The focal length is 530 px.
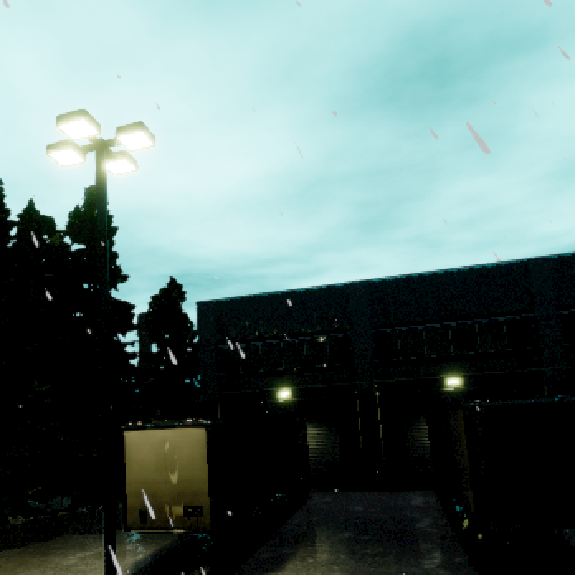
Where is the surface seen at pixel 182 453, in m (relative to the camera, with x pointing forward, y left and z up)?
(11.64, 2.47, -3.90)

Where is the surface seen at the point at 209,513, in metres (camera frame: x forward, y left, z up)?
(11.21, 1.80, -5.11)

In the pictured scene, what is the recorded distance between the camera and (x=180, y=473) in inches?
454

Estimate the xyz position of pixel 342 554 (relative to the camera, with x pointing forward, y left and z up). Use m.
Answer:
(13.15, -1.36, -6.93)

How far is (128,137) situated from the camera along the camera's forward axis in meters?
11.8

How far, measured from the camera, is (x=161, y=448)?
11.8 meters

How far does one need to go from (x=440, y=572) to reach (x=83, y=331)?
15587mm

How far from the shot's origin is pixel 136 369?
72.1ft

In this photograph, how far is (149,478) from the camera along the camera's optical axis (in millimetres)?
11643

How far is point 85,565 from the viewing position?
12449mm

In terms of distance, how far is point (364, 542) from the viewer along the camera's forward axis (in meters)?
14.4

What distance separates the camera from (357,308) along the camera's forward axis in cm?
2677

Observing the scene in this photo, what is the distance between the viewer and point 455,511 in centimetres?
1882
